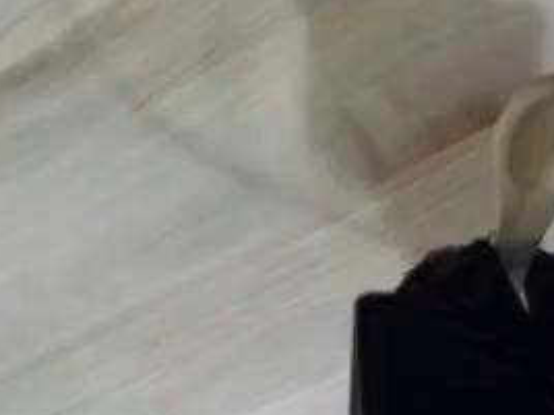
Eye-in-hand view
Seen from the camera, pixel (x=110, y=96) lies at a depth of 0.38 m.
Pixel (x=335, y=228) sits 0.40 m from the camera.
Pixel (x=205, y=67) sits 0.37 m from the camera.
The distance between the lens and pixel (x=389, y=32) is 0.36 m.
